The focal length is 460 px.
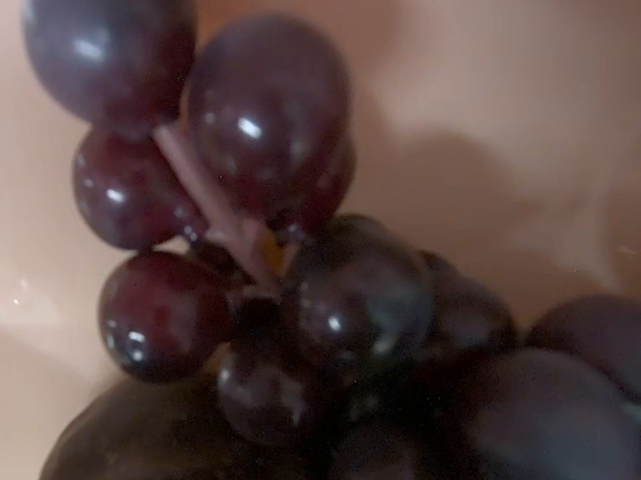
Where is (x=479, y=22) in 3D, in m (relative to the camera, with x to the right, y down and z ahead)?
(0.020, -0.027, 0.077)

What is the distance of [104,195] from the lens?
58 mm

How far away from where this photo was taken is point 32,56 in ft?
0.17

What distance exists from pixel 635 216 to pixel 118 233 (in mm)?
80

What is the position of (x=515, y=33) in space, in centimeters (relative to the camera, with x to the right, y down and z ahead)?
(2.5, -2.6, 7.8)

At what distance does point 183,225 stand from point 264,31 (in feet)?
0.08

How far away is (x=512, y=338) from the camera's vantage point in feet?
0.25

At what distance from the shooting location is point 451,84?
0.259 feet

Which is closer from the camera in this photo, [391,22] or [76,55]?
[76,55]

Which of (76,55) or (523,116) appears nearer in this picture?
(76,55)

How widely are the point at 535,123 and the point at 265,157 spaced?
0.04 metres

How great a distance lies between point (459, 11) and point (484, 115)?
0.01 m

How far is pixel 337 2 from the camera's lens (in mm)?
72

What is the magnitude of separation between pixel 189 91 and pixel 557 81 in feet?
0.18

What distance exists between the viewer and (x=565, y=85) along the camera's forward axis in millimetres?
81

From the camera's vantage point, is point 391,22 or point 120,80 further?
point 391,22

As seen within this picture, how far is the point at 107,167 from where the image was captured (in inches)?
2.31

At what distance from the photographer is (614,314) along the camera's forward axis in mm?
77

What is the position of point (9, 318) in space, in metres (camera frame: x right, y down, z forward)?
(-0.067, 0.015, 0.085)

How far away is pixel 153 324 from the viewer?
57mm
